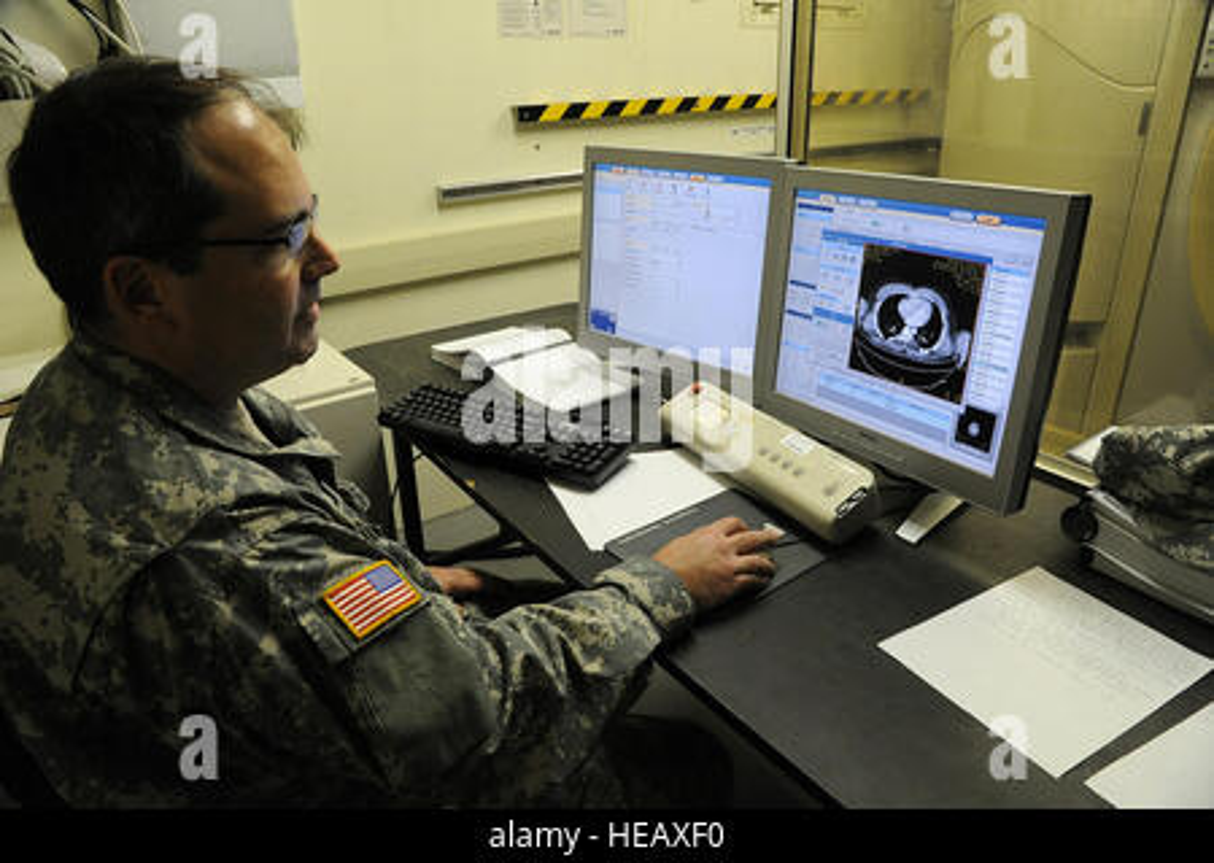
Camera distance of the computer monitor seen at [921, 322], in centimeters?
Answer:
~122.4 centimeters
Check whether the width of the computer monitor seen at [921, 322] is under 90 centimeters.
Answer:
Yes
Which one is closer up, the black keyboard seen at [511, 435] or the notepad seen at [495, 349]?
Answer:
The black keyboard
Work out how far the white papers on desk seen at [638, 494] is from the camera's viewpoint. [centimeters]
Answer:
~138.3 centimeters
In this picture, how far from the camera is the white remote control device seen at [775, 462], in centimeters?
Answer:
~133.3 centimeters
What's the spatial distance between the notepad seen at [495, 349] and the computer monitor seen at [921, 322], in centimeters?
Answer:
~80.2 centimeters
